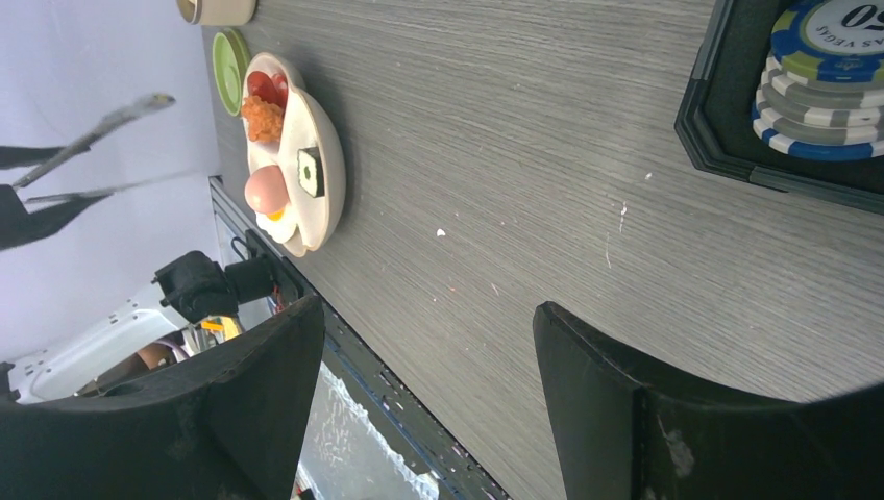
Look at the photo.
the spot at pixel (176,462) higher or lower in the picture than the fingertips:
Lower
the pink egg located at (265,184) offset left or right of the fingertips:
Left: 178 mm
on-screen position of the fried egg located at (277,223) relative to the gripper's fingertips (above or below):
Above
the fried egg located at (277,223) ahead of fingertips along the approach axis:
286 mm
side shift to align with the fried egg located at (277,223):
Left: 182 mm
